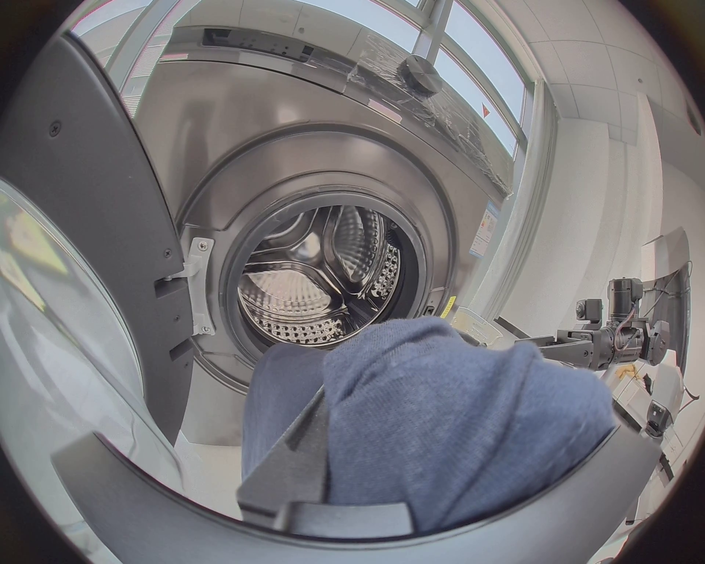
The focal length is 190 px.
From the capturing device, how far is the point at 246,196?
174 millimetres

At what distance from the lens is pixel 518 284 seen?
1.745 m

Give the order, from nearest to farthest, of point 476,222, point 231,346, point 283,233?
point 231,346
point 476,222
point 283,233

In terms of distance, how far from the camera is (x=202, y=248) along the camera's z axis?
6.86 inches

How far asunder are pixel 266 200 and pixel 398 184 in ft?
0.543

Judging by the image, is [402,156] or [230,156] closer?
[230,156]

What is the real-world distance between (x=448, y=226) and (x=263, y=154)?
0.283m

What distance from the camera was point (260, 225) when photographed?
0.186 m

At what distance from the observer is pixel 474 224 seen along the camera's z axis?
30.5 cm

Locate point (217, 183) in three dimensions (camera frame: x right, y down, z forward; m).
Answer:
(-0.135, -0.098, 0.154)

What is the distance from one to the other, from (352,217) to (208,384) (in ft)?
1.700

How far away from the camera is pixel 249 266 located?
0.480 meters

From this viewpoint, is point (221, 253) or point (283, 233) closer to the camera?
point (221, 253)

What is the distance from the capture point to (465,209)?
280mm

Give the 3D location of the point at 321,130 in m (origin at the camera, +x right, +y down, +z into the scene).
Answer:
(-0.032, -0.158, 0.166)

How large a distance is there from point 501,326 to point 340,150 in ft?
8.383

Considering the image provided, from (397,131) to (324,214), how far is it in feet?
1.075

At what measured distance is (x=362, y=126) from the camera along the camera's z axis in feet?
0.571

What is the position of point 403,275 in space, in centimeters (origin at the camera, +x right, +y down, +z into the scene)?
(10.0, -1.0, 36.0)

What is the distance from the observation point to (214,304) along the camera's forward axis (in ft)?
0.674

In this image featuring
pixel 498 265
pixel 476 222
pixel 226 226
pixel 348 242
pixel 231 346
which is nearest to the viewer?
pixel 226 226

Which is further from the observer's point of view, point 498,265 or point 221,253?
point 498,265

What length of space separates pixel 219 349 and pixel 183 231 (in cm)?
17.0
